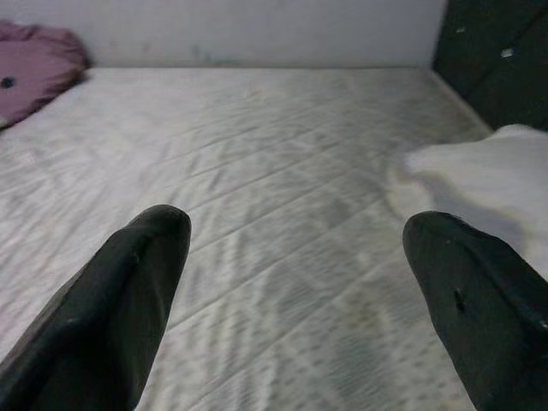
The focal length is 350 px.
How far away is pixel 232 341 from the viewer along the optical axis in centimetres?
42.6

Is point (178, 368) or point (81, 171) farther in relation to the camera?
point (81, 171)

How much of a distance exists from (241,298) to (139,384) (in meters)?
0.411

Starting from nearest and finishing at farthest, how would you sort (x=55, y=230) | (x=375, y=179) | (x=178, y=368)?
(x=178, y=368) < (x=55, y=230) < (x=375, y=179)

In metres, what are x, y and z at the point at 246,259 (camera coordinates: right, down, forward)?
(-0.046, 0.079, 0.531)

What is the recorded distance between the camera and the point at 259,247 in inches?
21.61

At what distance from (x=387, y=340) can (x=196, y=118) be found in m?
0.718

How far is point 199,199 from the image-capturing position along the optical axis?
649 millimetres

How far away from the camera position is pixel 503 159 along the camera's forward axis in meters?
0.460

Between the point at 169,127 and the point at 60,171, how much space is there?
0.269m

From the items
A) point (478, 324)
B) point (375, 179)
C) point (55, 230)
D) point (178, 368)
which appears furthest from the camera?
point (375, 179)

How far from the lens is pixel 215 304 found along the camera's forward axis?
0.468m

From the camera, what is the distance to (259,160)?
29.70 inches

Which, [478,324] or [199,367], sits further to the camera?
[199,367]

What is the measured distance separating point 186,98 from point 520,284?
106.7cm

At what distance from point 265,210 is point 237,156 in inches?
7.81

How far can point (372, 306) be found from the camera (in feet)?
1.526

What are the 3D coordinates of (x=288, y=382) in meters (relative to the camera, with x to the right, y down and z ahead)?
(0.013, 0.194, 0.387)

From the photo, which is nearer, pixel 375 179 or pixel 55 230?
pixel 55 230

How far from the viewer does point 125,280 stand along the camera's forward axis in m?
0.065

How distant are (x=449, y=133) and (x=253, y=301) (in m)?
0.658

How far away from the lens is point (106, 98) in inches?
40.57

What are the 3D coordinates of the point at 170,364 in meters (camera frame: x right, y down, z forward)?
(-0.122, 0.181, 0.403)
